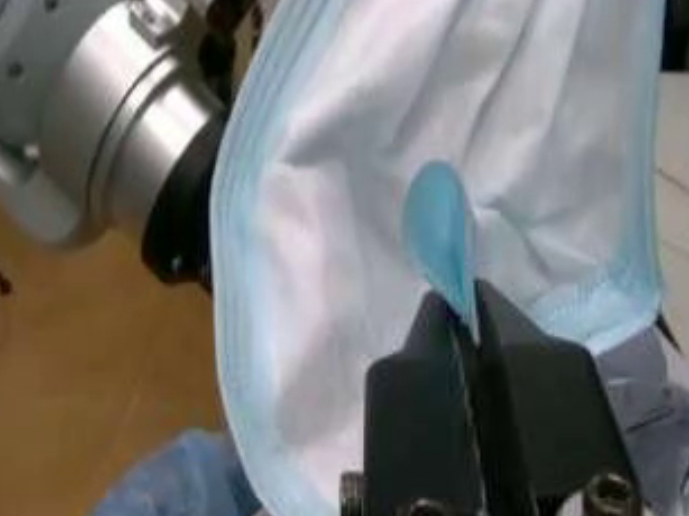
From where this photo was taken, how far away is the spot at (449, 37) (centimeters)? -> approx. 17.2 cm
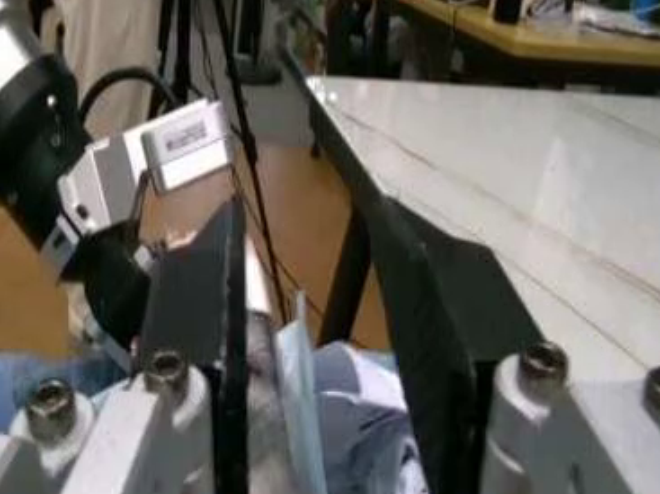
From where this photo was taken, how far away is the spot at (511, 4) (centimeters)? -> approx. 162.9 cm
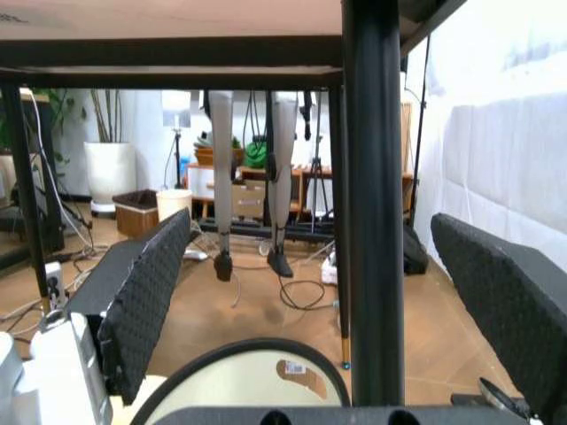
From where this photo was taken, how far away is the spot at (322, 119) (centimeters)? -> approx. 229.0 cm
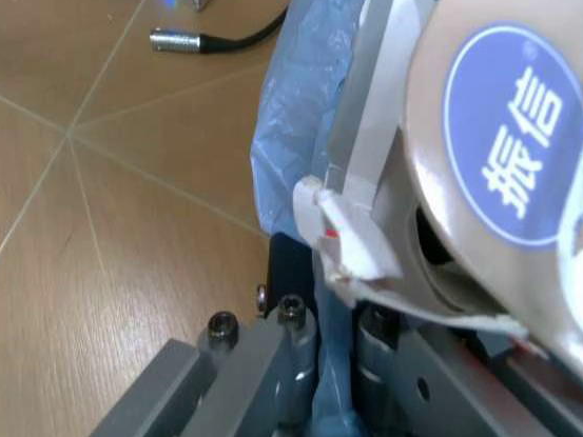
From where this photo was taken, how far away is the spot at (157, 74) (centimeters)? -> approx. 35.6 cm
